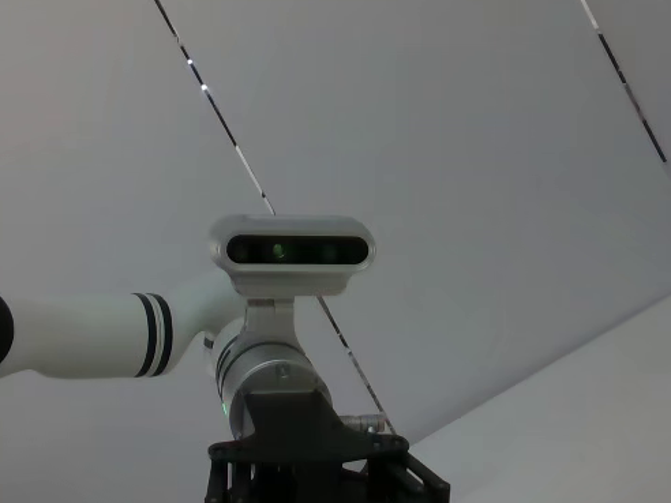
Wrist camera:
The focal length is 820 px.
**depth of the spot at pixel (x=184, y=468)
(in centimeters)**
88.0

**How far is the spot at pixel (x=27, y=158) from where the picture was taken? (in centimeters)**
84.4

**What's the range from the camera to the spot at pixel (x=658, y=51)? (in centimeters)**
84.0

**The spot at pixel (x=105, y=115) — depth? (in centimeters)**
85.1

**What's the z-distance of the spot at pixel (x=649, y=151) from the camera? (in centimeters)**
92.4

